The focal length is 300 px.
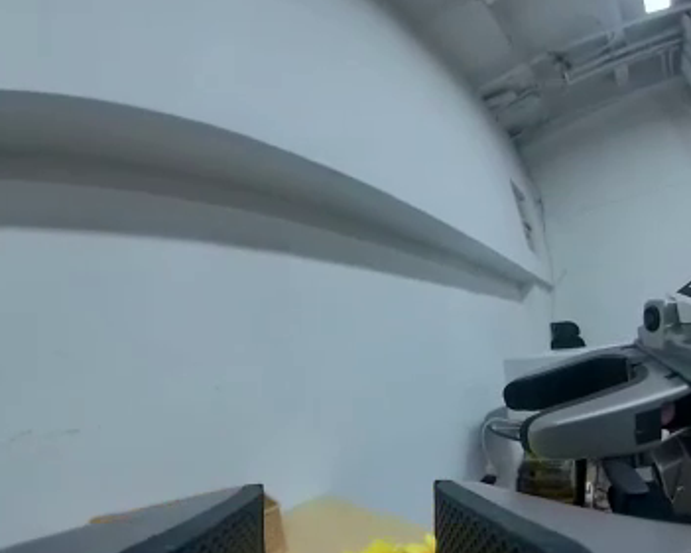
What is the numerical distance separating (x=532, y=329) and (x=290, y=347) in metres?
2.132

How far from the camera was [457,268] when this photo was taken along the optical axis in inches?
53.06

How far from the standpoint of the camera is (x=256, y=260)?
660 millimetres

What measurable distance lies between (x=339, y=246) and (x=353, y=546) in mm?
717

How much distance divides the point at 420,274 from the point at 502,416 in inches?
29.06

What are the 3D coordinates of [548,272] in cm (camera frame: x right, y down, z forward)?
(175.7, -9.2, 231.1)

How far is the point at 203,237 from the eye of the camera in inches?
23.24

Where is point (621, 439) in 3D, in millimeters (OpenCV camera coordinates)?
(140, 75, 101)

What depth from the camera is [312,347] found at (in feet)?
2.269

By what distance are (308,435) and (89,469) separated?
44.6cm

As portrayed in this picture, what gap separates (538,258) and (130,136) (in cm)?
251.6

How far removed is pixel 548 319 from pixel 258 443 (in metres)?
2.617

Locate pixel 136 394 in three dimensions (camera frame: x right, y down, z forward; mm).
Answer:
(-361, 188, 420)

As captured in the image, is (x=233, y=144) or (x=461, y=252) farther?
(x=461, y=252)

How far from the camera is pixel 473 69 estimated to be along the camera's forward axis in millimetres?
2072

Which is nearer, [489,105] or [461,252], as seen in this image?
[461,252]

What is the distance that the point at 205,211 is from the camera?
1.996ft

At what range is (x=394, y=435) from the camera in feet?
2.607

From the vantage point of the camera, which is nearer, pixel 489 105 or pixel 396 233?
pixel 396 233

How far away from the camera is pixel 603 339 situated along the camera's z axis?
204.4 centimetres

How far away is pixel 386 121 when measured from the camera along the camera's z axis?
3.096 feet

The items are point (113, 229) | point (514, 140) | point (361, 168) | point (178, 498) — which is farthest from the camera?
point (514, 140)

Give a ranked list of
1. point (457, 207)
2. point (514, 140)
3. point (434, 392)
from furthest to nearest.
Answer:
point (514, 140), point (457, 207), point (434, 392)
